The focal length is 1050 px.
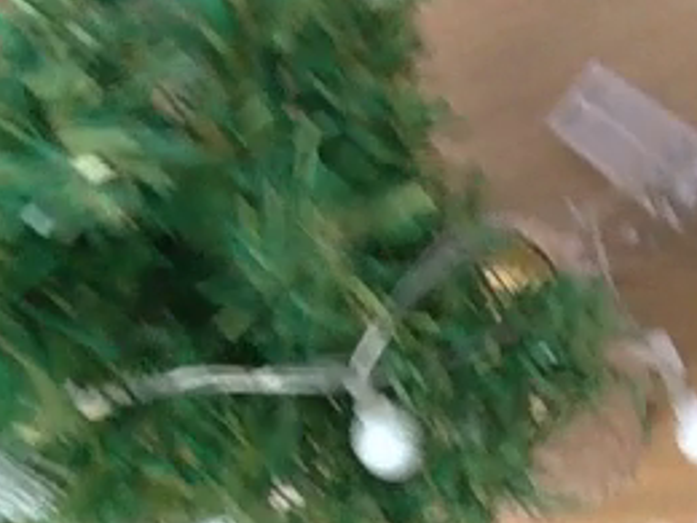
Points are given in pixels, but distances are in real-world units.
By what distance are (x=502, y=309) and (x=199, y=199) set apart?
2.63 inches

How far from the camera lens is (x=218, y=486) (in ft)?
0.710

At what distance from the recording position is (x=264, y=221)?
21.3 cm

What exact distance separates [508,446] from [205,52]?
0.102 metres

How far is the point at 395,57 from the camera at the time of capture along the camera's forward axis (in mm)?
249

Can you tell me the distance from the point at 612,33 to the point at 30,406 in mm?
325

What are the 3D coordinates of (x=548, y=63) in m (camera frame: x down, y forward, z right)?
(-0.088, 0.460, 0.089)

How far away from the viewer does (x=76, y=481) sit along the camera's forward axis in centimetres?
21.9

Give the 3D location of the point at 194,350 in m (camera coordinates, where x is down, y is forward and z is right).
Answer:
(0.019, 0.225, -0.031)

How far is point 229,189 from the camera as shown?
21.4 cm

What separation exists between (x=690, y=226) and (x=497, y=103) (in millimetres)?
122

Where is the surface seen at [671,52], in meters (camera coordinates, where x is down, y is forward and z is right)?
(-0.086, 0.417, 0.132)

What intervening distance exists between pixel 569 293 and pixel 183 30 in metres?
0.097

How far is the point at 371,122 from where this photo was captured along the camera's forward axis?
24.4cm

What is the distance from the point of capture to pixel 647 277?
1.282 feet

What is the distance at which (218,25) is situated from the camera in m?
0.222

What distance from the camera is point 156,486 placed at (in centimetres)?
21.9
